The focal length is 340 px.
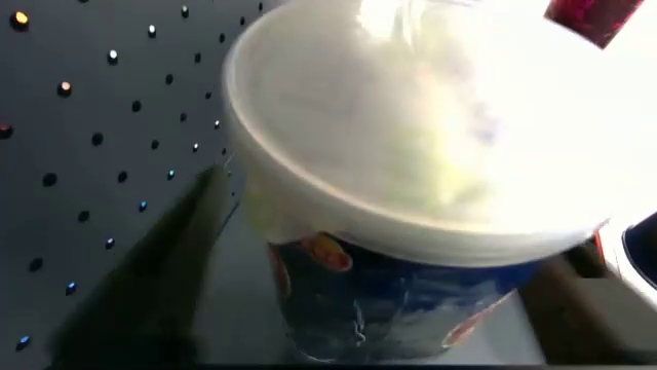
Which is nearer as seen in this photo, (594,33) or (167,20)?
(167,20)

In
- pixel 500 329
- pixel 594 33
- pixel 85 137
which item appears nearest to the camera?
pixel 85 137

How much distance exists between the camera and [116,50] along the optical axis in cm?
14.3

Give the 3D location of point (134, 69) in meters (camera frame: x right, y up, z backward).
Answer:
(-0.089, 0.057, -0.154)

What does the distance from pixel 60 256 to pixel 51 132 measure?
0.05 meters

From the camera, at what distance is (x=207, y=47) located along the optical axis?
0.654ft

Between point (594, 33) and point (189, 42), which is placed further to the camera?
point (594, 33)

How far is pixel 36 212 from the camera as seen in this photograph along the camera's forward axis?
0.422 ft

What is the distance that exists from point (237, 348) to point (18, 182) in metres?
0.15

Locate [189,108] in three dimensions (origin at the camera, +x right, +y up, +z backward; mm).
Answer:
(-81, 50, -198)

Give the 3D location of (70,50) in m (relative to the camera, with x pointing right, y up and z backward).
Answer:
(-0.096, 0.053, -0.125)

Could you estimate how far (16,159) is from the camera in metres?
0.12

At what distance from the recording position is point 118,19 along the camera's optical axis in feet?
0.46

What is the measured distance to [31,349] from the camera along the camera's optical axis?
5.65 inches

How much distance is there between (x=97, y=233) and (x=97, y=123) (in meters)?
0.05

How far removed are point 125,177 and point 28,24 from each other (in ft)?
0.24

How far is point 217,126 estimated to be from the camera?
0.23 m

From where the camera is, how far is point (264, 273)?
24.8cm

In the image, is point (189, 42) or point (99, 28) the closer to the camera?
point (99, 28)

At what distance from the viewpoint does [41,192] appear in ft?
0.42

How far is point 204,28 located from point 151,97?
0.06 meters

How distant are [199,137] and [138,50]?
68 mm

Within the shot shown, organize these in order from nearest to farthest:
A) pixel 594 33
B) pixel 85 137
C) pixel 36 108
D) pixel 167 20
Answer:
pixel 36 108 → pixel 85 137 → pixel 167 20 → pixel 594 33
